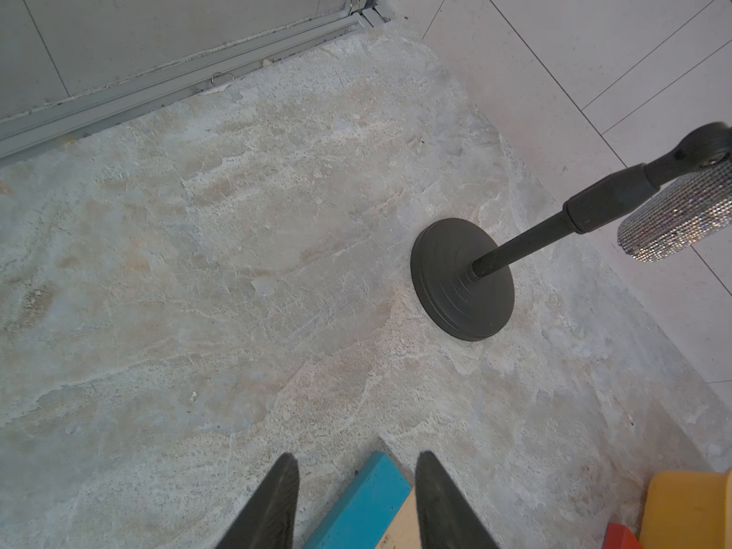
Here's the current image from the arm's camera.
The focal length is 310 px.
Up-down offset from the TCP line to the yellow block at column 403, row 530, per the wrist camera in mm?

124 mm down

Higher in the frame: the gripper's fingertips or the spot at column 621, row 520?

the gripper's fingertips

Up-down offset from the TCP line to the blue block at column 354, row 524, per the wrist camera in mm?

111 mm down

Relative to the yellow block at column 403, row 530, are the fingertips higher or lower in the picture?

higher

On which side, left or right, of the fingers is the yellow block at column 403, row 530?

right

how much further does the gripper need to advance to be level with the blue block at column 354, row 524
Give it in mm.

40 mm

